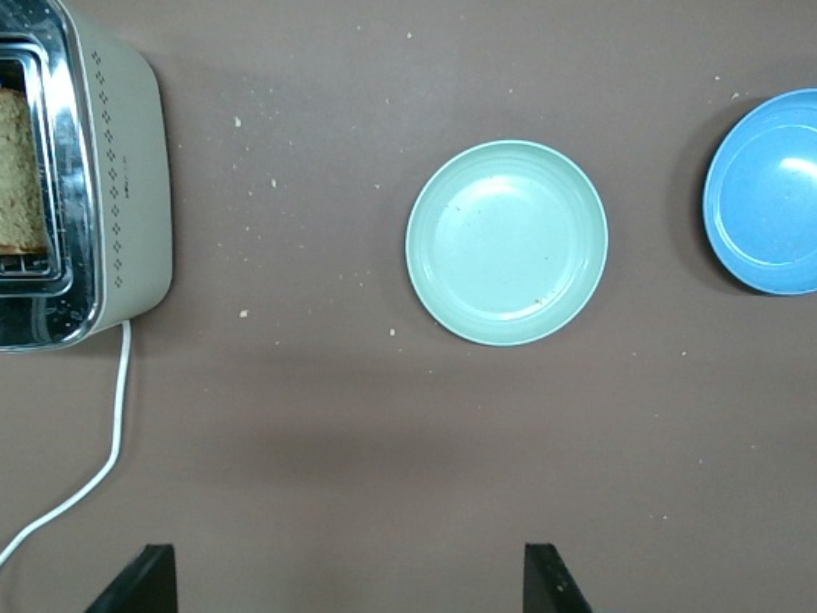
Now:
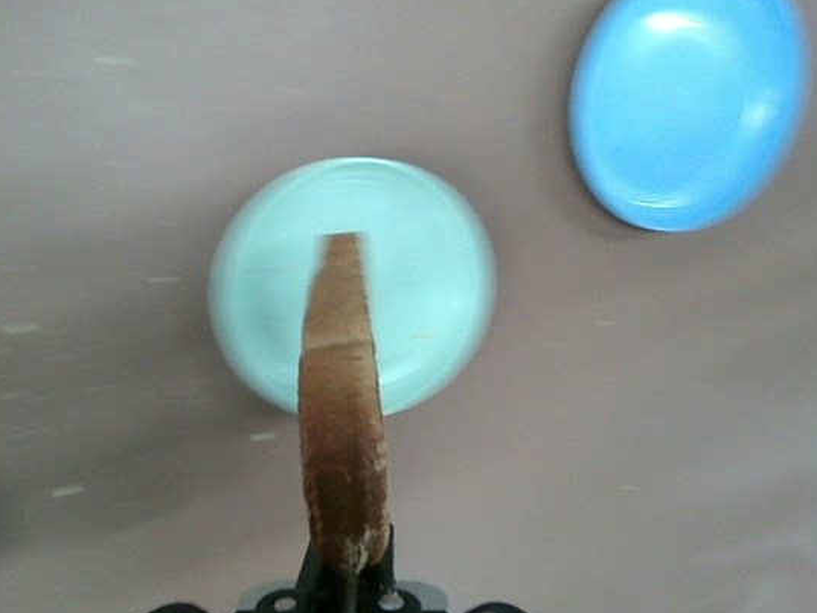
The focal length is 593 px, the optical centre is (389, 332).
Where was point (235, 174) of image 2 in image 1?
[451, 131]
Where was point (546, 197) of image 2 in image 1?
[665, 232]
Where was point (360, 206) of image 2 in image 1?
[527, 183]
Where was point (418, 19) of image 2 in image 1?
[613, 72]
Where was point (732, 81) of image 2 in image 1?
out of view
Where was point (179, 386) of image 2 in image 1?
[348, 266]
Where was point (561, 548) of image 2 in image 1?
[583, 547]
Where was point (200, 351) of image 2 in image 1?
[374, 246]
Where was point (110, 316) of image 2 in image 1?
[327, 195]
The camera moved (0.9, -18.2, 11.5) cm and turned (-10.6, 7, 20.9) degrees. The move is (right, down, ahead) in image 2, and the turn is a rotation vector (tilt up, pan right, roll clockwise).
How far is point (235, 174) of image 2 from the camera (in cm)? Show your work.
In image 1: (451, 131)
Lens distortion: small
Without the rotation = (451, 131) rotated by (10.6, -7, -20.9) degrees = (278, 4)
Shift in y = 4 - 174 = -170 px
Pixels from centre = 4 - 332 = -328 px
Depth = (focal length × move down - pixels from centre × move ahead) / shift = (593 × (-18.2) - (-328) × 11.5) / (-170) = (-10792.6 - (-3772)) / (-170) = -7020.6 / (-170) = 41.3 cm
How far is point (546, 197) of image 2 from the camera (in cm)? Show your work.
In image 1: (665, 232)
Lens distortion: small
Without the rotation = (665, 232) rotated by (10.6, -7, -20.9) degrees = (523, 41)
Shift in y = 41 - 197 = -156 px
Pixels from centre = 41 - 332 = -291 px
Depth = (focal length × move down - pixels from centre × move ahead) / shift = (593 × (-18.2) - (-291) × 11.5) / (-156) = (-10792.6 - (-3346.5)) / (-156) = -7446.1 / (-156) = 47.7 cm
